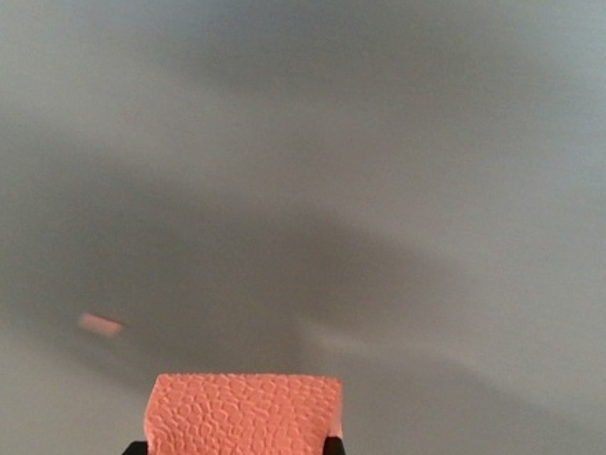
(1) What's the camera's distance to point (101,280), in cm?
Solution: It's 25.6 cm away.
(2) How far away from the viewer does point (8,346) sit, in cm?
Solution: That's 29.3 cm.
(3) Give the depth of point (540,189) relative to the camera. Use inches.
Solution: The camera is 7.3 in from point (540,189).
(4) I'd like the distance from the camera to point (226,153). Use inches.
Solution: Looks like 8.5 in.
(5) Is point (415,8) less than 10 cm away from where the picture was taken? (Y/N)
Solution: N
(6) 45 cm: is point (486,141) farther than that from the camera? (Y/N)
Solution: N
